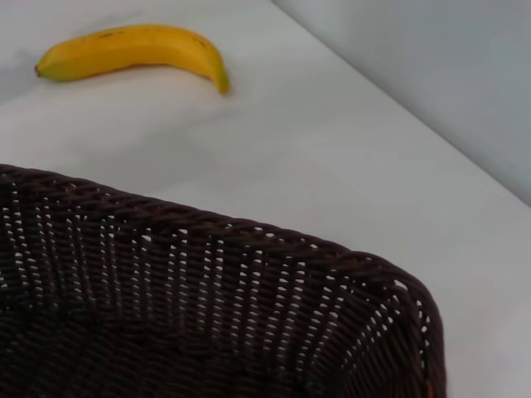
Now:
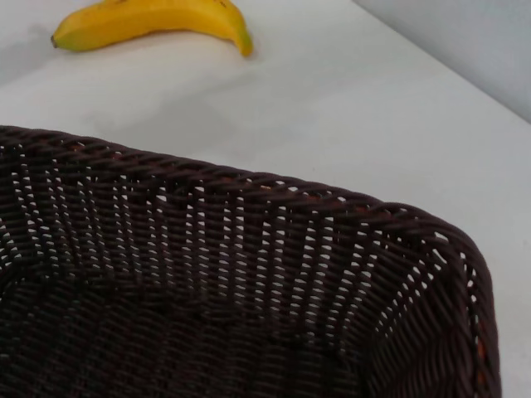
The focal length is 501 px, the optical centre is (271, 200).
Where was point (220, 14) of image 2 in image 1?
[200, 52]
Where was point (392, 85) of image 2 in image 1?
[360, 127]
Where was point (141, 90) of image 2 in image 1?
[122, 123]
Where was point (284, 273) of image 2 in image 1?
[259, 311]
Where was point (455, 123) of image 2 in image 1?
[415, 166]
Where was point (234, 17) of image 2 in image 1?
[213, 56]
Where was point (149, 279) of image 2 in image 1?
[130, 312]
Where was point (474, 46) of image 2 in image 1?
[435, 95]
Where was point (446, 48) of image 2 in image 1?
[409, 95]
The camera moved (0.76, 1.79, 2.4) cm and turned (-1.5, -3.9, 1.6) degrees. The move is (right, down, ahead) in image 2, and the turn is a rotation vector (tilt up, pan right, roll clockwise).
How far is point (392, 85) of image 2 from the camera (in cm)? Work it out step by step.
Same point in image 1: (360, 127)
Lens distortion: small
With the camera's turn undone = (360, 127) rotated by (1.5, 3.9, -1.6) degrees = (394, 109)
Disparity in y = 109 - 85 = 24 px
Pixels from centre = 109 - 200 = -91 px
Depth = (focal length · move down - pixels from centre · move ahead) / disparity = (501 · 1.79 - (-91) · 2.4) / 24 = (896.79 - (-218.4)) / 24 = 1115.19 / 24 = 46.5 cm
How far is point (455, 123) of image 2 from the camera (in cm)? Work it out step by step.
Same point in image 1: (415, 166)
Lens distortion: small
With the camera's turn undone = (415, 166) rotated by (1.5, 3.9, -1.6) degrees = (452, 147)
Disparity in y = 147 - 123 = 24 px
Pixels from centre = 147 - 200 = -53 px
Depth = (focal length · move down - pixels from centre · move ahead) / disparity = (501 · 1.79 - (-53) · 2.4) / 24 = (896.79 - (-127.2)) / 24 = 1023.99 / 24 = 42.7 cm
